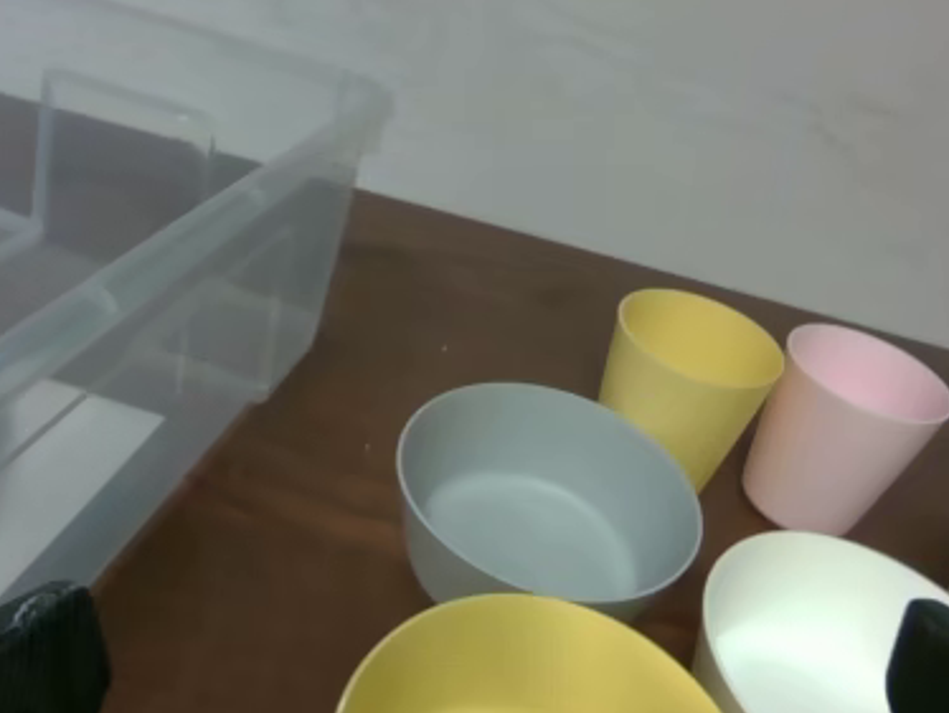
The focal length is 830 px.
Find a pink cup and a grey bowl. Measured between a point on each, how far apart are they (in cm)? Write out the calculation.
Pink cup: at (866, 425), depth ≈ 34.2 cm
Grey bowl: at (551, 506), depth ≈ 36.6 cm
Offset in the image plane ≈ 13.5 cm
Depth offset = 36.6 - 34.2 = 2.4 cm
Distance = √(offset in the image plane² + depth offset²) = √(13.5² + 2.4²) = 13.7 cm
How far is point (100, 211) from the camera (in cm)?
43.3
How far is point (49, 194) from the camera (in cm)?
43.4
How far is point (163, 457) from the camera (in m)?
0.298
